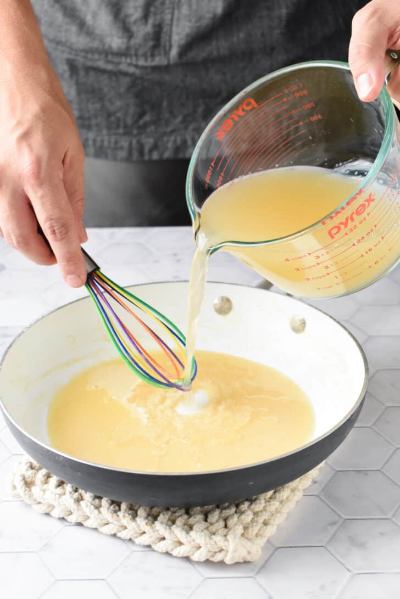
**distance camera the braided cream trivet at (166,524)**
Approx. 75.3 centimeters.

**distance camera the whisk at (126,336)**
Approx. 96.4 centimeters.

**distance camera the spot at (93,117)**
Approx. 120.8 centimeters.

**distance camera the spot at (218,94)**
Approx. 115.7 centimeters.

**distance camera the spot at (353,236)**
Approx. 73.4 centimeters.

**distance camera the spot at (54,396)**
Approx. 89.8 centimeters.

